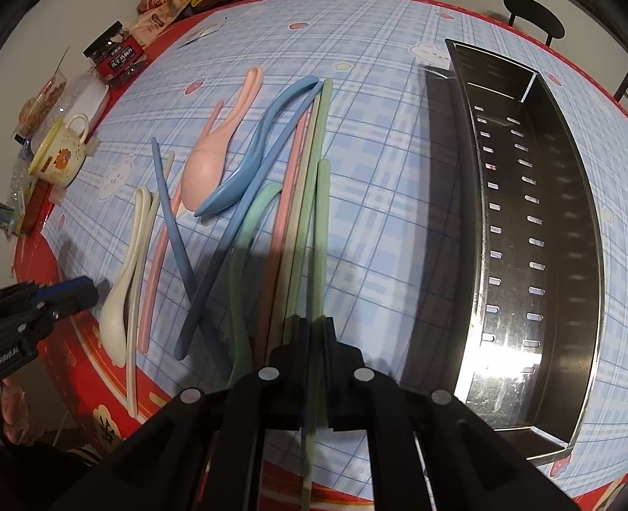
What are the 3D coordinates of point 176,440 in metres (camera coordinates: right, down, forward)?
(-0.037, 0.049, 0.046)

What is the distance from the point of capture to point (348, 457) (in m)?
0.107

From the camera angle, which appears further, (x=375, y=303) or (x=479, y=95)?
(x=479, y=95)

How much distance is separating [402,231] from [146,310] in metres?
0.181

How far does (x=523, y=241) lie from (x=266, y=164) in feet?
0.579

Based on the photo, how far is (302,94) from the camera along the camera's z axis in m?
0.183

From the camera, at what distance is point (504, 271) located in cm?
11.7

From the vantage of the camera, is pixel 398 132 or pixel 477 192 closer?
pixel 477 192

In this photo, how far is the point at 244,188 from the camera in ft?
0.506

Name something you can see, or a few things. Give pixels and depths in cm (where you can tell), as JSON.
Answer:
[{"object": "green chopstick", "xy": [321, 233], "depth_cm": 14.3}, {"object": "steel utensil tray", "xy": [538, 216]}]

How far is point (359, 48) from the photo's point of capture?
0.642 ft

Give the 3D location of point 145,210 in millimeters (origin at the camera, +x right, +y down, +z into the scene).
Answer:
(-140, -38, 175)

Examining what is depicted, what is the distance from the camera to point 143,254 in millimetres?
168

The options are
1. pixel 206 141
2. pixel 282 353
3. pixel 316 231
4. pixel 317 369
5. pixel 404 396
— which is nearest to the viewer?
pixel 404 396

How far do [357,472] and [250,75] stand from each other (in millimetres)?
316

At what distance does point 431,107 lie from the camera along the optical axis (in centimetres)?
15.9

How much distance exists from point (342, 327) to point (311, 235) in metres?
0.054

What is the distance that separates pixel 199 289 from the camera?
14.3 centimetres
